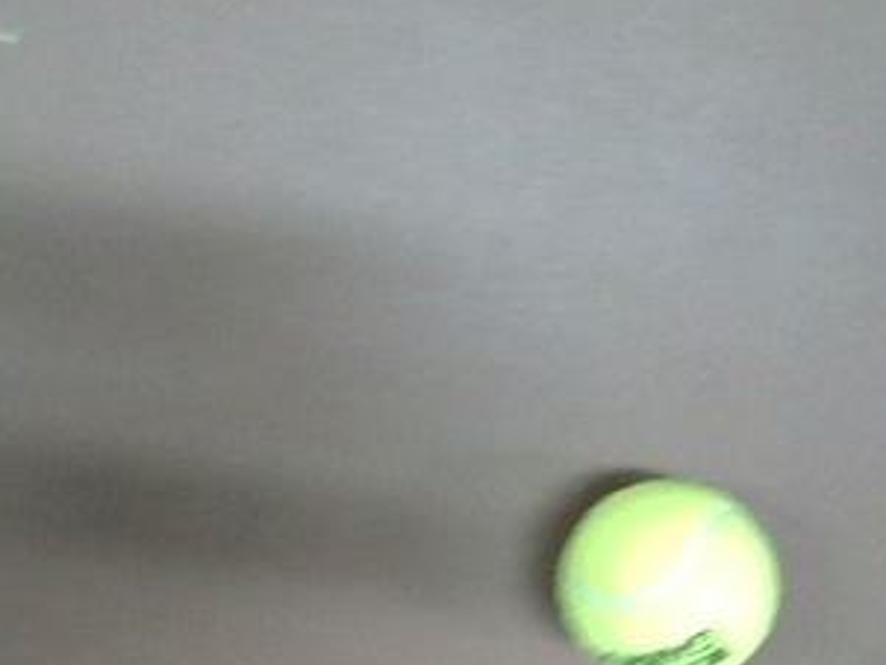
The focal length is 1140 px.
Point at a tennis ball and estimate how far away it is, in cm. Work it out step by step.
Location: (666, 581)
Edges: (592, 508), (744, 660)
Span in the image = sqrt((744 - 592)^2 + (660 - 508)^2) = 215 px
Real span ≈ 6.8 cm
Depth = focal length * real span / span in the image = 1140 * 6.8 / 215 = 36.1 cm
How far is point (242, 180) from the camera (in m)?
0.357
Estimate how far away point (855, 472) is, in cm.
40.4
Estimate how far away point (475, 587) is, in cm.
40.0
